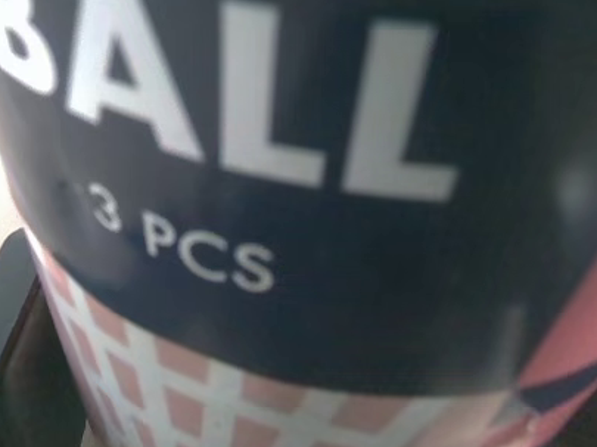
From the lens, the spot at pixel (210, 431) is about 0.055 meters away.
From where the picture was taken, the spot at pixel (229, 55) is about 0.039 meters away.
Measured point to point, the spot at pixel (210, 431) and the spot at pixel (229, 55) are 0.035 meters apart.
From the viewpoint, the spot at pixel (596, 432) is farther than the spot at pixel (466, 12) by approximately 0.031 meters.
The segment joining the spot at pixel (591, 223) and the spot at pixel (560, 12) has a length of 0.018 meters.
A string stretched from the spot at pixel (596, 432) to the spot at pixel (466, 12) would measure 0.052 meters.
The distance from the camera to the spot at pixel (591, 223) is 0.046 meters.
